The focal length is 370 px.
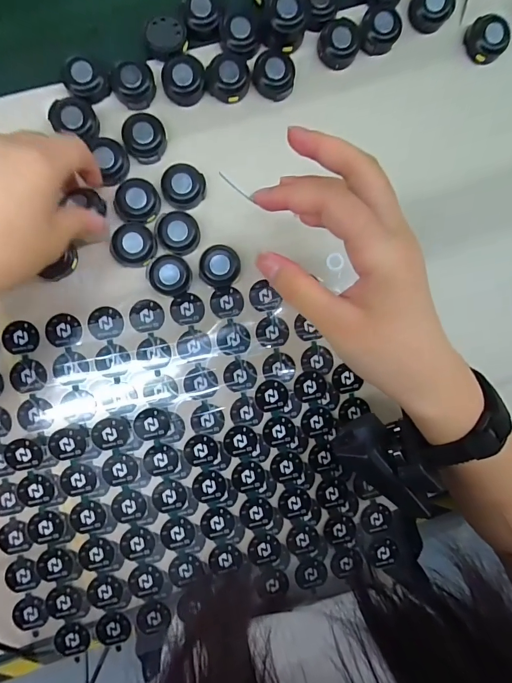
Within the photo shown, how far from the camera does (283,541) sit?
10.88 inches

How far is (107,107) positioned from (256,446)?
10.42 inches

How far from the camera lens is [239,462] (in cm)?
27.4

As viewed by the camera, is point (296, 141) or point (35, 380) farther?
point (35, 380)

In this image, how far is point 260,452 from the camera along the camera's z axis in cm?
27.5

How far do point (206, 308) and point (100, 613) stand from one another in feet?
0.760

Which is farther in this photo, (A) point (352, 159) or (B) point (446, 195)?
(B) point (446, 195)

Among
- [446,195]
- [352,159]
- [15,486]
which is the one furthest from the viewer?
[446,195]

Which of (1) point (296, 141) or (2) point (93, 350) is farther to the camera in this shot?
(2) point (93, 350)

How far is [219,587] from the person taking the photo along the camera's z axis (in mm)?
271

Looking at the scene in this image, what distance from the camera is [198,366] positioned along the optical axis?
272mm

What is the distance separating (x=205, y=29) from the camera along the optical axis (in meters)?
0.264

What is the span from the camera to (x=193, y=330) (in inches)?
10.70

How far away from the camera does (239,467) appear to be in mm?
274

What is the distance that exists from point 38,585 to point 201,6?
16.59 inches

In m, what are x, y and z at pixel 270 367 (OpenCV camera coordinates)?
(0.010, 0.019, 0.276)

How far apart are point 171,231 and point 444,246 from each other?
29.1 cm

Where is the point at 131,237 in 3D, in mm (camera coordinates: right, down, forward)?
(-85, -71, 255)

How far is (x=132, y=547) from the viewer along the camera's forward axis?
0.878ft

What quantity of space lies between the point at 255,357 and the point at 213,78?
0.199 m

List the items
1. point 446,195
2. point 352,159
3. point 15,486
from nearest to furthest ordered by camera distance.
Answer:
point 352,159 < point 15,486 < point 446,195

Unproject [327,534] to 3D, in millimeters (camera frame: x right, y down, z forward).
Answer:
(53, 144, 279)

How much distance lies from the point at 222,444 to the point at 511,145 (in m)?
0.343
